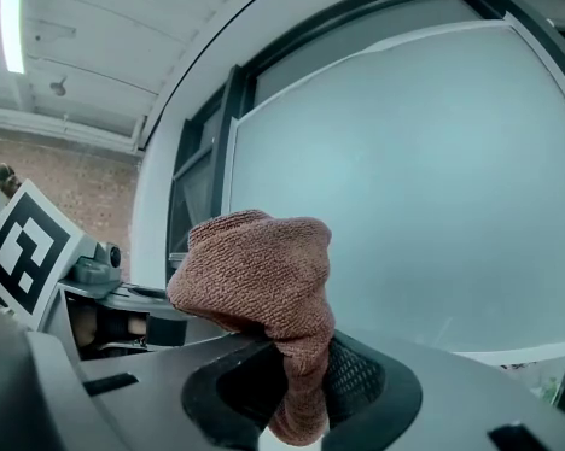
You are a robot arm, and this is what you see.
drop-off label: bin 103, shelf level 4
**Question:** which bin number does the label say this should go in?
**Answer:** The label says it goes in bin 103.

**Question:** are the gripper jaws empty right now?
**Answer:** No, they're holding something.

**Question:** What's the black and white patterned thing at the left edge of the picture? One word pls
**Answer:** Marker

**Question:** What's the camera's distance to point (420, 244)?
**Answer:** Maybe 42.3 cm.

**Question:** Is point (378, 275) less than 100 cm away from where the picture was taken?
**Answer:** Yes

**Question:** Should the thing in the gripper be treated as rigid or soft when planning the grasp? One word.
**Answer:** Soft

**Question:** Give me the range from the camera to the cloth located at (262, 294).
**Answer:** It's roughly 7.0 cm from the lens.

